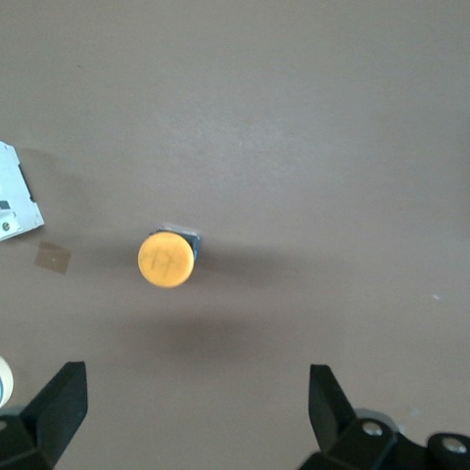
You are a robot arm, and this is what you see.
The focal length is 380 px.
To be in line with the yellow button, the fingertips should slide 3.0cm left.
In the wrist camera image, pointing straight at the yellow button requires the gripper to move up.
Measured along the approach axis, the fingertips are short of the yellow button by 10.7cm.
